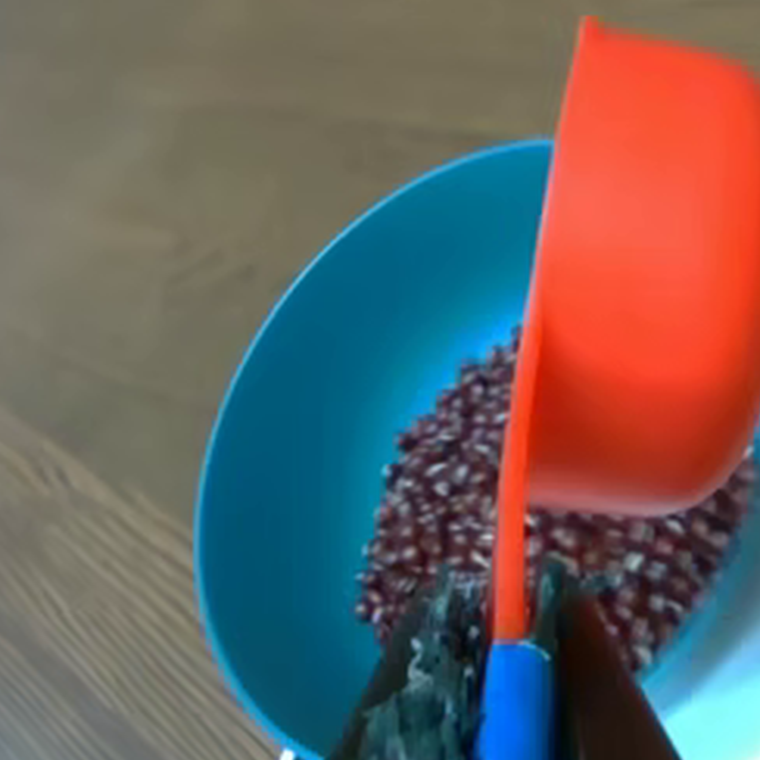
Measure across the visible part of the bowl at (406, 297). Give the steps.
Actual size ≈ 15.2 cm
Edges: (233, 686), (457, 159)
Size in pixels = sqrt((457 - 233)^2 + (686 - 159)^2) = 573 px
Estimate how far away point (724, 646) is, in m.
0.254
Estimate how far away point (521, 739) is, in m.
0.068
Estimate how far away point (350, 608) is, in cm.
29.1
